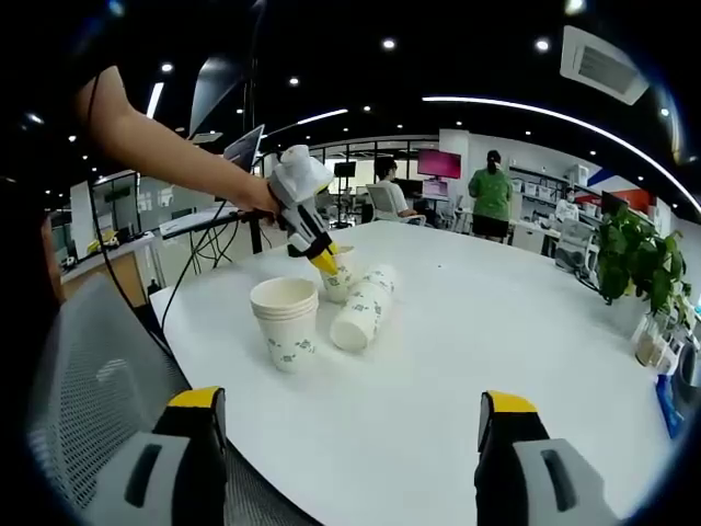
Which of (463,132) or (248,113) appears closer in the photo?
(248,113)

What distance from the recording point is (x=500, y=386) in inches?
8.88

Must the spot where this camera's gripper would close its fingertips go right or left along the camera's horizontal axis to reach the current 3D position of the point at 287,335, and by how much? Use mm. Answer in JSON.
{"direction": "left", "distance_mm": 78}

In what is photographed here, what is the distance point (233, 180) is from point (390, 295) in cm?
29.0

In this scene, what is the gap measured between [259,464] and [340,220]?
207.80 inches

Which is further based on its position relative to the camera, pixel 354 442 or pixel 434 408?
pixel 434 408

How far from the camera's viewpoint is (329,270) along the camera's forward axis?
36.7 cm

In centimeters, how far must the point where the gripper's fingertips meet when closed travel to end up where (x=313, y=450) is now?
11.5

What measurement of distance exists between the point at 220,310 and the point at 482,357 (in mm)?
446

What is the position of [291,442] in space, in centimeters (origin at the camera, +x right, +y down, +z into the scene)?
(-5.6, 15.0, 17.3)

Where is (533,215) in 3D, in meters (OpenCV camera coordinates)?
(3.706, -1.346, 3.469)

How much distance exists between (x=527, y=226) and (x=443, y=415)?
2.838 metres

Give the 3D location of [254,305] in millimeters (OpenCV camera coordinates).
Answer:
(-97, 24, 218)

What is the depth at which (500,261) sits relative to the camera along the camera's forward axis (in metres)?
0.700

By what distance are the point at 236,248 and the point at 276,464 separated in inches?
150.14

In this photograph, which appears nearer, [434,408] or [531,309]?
[434,408]

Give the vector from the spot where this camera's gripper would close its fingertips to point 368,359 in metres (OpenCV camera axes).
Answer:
(0.011, 0.046, 0.158)

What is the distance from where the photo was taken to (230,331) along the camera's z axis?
1.071 feet

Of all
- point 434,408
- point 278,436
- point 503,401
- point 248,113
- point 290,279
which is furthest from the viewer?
point 248,113

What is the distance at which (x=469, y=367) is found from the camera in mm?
264

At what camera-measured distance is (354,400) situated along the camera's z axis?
0.740 ft

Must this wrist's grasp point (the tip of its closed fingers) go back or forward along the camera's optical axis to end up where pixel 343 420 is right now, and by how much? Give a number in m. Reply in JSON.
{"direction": "forward", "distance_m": 0.074}

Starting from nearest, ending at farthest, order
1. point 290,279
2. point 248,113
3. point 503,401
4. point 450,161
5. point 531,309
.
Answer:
point 503,401 < point 290,279 < point 531,309 < point 248,113 < point 450,161

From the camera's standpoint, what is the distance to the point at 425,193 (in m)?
2.900

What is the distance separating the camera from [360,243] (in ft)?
2.658

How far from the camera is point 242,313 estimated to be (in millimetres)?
377

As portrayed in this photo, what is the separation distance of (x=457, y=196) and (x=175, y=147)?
4964 millimetres
